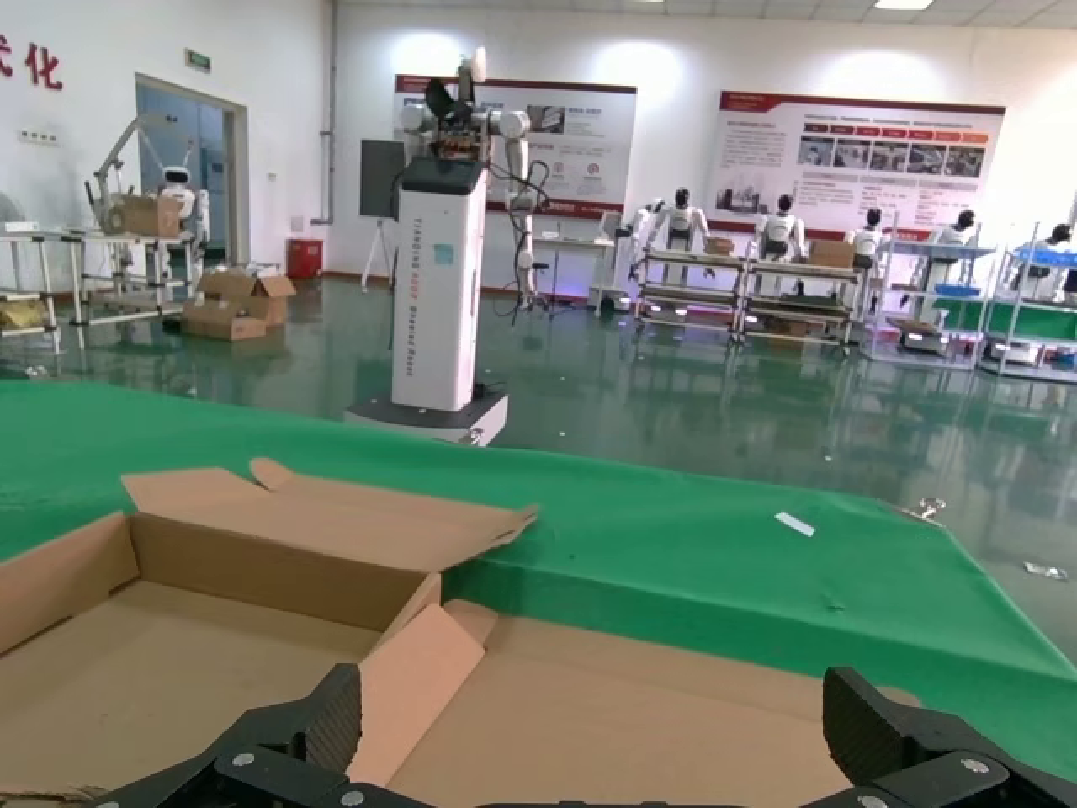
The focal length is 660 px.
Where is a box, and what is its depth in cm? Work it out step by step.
Position in the image: (132, 214)
Edge pixels: (109, 214), (179, 218)
Apparent size = √((179 − 109)² + (218 − 214)²) = 70 px
Physical size ≈ 47.2 cm
Depth = focal length × physical size ÷ apparent size = 660 × 47.2 ÷ 70 = 445.0 cm
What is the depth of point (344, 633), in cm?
45.4
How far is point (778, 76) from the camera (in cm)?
599.5
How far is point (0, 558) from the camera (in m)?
0.499
